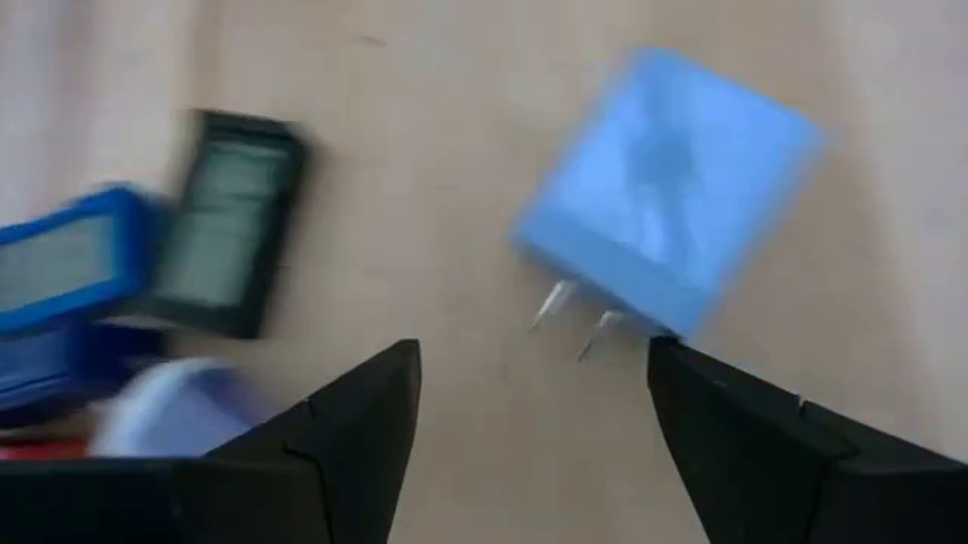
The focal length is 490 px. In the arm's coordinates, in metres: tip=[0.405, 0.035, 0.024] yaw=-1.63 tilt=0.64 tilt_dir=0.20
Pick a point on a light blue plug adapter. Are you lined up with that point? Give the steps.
Light blue plug adapter: pixel (666, 188)
Spot straight below the gripper: (540, 365)
Gap right in the picture ≈ 0.031 m
Gap up in the picture ≈ 0.036 m
Picture right, in the arm's axes = (cos(yaw), sin(yaw)) = (cos(-1.63), sin(-1.63)) = (-0.059, -0.998)
Picture up, in the arm's axes = (-sin(yaw), cos(yaw)) = (0.998, -0.059)
Move = gap right × picture right + gap up × picture up = 0.031 × (-0.059, -0.998) + 0.036 × (0.998, -0.059) = (0.034, -0.033) m
Goal = tip + move = (0.405, 0.035) + (0.034, -0.033) = (0.439, 0.002) m
Length of the move = √(0.034² + (-0.033)²) = 0.047 m
Lined up (within 0.02 m)? 0.047 ≥ 0.02, so no
